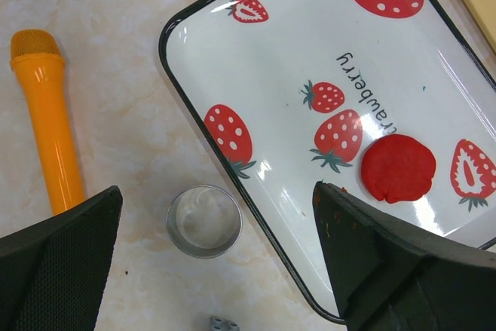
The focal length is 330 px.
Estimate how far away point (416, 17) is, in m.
0.333
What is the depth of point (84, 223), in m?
0.102
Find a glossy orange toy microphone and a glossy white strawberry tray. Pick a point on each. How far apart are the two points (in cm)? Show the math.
Glossy orange toy microphone: at (37, 63), depth ≈ 30.9 cm
Glossy white strawberry tray: at (319, 61), depth ≈ 33.6 cm
Difference across the image ≈ 27.8 cm
Depth difference = 33.6 - 30.9 = 2.7 cm
Straight-line distance = sqrt(difference across the image^2 + depth difference^2) = sqrt(27.8^2 + 2.7^2) = 27.9 cm
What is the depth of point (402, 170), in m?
0.315
